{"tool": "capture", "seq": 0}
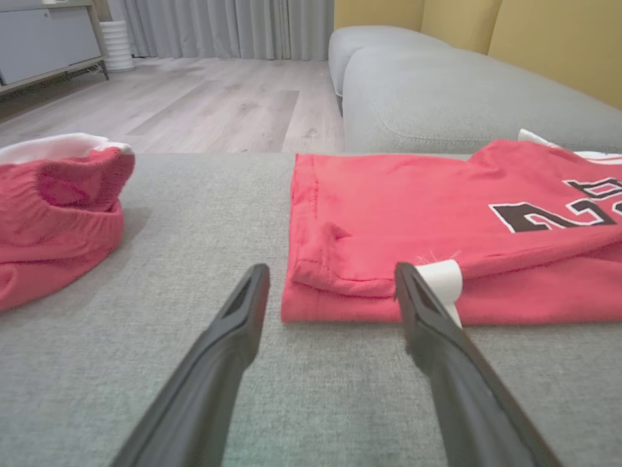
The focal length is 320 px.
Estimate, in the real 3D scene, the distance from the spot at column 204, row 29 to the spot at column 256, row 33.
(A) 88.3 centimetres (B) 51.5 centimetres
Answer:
B
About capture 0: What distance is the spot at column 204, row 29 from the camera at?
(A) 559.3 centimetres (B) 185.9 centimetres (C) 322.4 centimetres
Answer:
C
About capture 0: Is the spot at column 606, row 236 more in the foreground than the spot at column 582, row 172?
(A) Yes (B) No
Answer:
A
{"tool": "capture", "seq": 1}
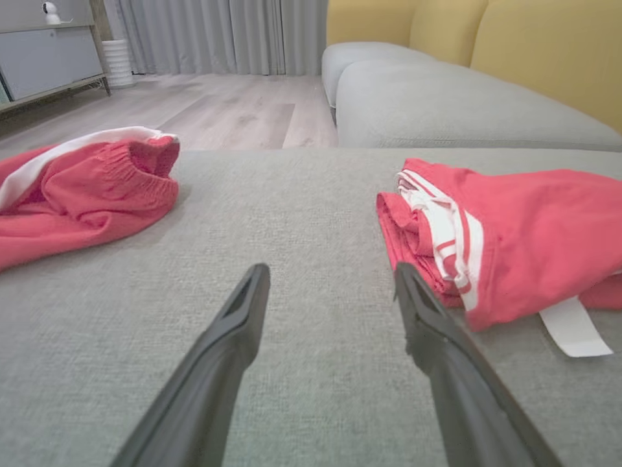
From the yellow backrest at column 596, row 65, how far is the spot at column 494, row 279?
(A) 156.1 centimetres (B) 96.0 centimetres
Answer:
B
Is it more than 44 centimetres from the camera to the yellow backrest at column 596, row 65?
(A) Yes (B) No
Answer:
A
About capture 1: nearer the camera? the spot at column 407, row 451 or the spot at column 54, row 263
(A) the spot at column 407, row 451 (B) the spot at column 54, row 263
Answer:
A
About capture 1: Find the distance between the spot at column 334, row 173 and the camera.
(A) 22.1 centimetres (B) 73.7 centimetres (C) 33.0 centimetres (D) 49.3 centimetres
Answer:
C
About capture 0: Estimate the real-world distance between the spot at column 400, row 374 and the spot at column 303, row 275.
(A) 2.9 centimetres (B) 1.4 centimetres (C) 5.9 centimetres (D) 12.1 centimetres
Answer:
C
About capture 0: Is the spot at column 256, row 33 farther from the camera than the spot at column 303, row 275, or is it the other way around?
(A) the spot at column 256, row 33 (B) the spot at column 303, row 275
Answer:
A
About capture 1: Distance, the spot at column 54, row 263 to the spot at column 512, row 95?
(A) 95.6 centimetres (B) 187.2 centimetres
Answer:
A
